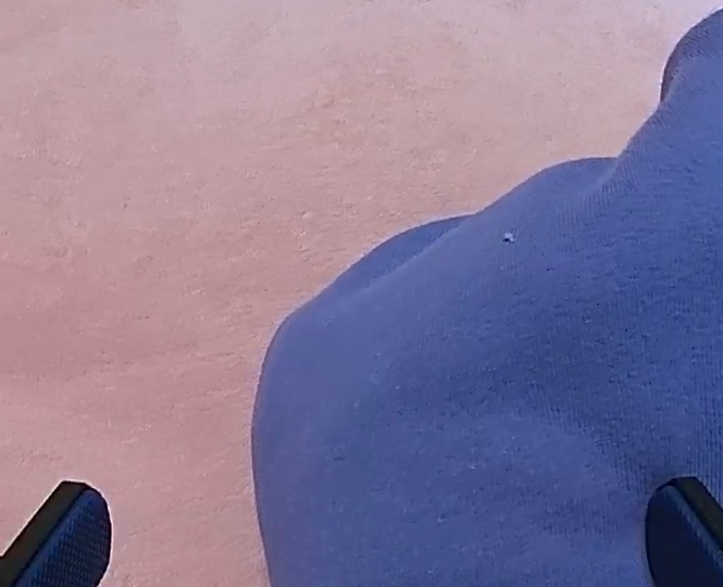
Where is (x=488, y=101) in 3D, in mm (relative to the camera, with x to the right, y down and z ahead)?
(52, -79, 265)

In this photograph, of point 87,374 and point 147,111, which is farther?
point 147,111

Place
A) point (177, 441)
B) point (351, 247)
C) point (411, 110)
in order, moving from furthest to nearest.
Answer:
point (411, 110) → point (351, 247) → point (177, 441)

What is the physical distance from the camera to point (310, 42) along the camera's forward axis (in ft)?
0.921

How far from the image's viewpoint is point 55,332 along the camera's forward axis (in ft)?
0.655

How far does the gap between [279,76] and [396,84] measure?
0.159 feet

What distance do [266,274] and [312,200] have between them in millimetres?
35

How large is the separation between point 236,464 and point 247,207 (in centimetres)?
9.2

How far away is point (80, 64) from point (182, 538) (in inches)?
8.38

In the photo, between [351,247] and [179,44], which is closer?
[351,247]

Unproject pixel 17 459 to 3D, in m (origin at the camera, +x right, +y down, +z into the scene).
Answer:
(-0.102, 0.049, 0.176)

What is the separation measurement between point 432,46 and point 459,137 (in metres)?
0.057

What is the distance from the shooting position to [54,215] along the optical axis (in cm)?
22.5

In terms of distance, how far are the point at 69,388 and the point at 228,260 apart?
67 mm

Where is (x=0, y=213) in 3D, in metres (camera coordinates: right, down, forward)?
(-0.136, -0.030, 0.225)

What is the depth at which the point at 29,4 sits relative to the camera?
30.1 cm

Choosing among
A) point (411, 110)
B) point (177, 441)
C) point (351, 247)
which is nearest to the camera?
point (177, 441)

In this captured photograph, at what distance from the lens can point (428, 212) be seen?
0.233 metres

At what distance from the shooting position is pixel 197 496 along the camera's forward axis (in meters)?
0.175

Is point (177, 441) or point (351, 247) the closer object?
point (177, 441)

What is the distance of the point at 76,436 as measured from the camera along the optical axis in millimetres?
182

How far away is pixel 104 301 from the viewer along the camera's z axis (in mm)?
207

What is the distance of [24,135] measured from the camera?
0.811 ft
